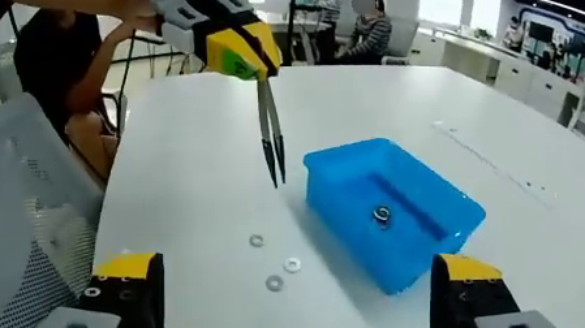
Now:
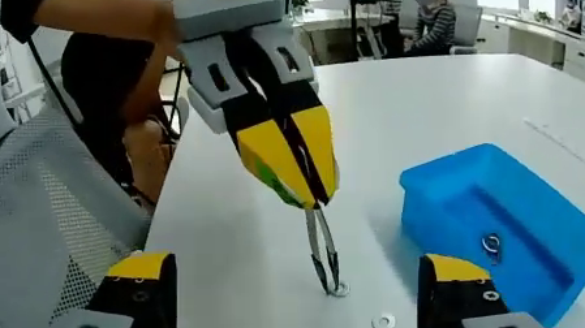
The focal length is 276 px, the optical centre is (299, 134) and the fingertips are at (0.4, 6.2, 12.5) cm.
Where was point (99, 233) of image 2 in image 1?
[61, 217]
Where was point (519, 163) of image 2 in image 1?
[409, 154]
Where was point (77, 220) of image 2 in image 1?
[42, 203]
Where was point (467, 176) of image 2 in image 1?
[365, 163]
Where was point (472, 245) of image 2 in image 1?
[364, 214]
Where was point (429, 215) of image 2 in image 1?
[329, 190]
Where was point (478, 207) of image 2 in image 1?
[374, 188]
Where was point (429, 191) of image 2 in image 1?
[330, 172]
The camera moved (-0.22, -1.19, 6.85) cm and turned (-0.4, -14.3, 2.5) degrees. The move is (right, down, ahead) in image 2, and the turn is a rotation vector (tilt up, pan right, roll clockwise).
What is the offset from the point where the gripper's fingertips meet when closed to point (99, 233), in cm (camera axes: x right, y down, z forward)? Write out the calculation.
Same point in image 1: (61, 217)
Lens distortion: too large to triangulate
Estimated depth ≈ 20.4 cm
Right of the camera ≈ -19.6 cm
Down from the camera ≈ 9.7 cm
From the fingertips = (right, down, depth) - fingertips = (-19.6, 9.7, 20.4) - (0.4, 6.2, 12.5) = (-20.0, 3.5, 7.9) cm
Between the fingers? no
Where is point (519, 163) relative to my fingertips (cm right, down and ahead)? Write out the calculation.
Same point in image 1: (409, 154)
Lens distortion: too large to triangulate
Estimated depth ≈ 19.4 cm
Right of the camera ≈ 20.2 cm
Down from the camera ≈ 2.7 cm
From the fingertips = (right, down, depth) - fingertips = (20.2, 2.7, 19.4) - (0.4, 6.2, 12.5) = (19.8, -3.5, 6.9) cm
Between the fingers? no
